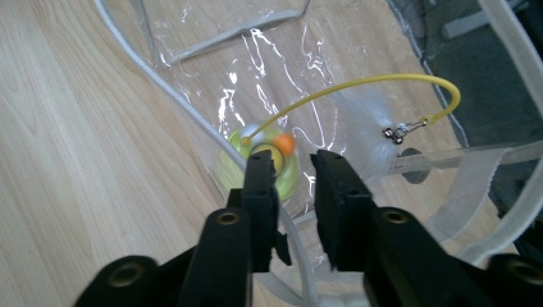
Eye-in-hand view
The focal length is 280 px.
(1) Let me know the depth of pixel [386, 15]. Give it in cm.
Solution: It's 39.1 centimeters away.
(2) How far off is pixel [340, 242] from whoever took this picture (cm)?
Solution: About 7.9 centimeters from the camera.
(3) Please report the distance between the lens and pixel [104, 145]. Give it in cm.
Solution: Pixel [104, 145] sits about 30.0 centimeters away.
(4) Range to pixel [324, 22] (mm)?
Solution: Roughly 370 millimeters from the viewpoint.
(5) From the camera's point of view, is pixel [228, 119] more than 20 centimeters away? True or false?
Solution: true
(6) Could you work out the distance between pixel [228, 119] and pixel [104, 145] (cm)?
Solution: About 13.7 centimeters, straight-line.
